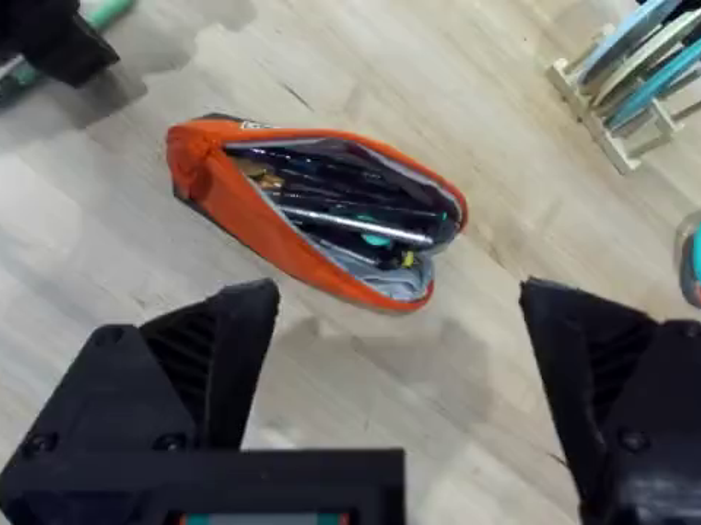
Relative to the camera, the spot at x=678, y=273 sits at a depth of 49.5 cm.
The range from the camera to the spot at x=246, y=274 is 44.2 cm.
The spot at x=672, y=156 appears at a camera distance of 50.8 cm.
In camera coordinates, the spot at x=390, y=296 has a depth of 38.1 cm.
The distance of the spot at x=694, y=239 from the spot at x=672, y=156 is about 9.0 cm.
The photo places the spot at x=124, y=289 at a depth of 42.9 cm.
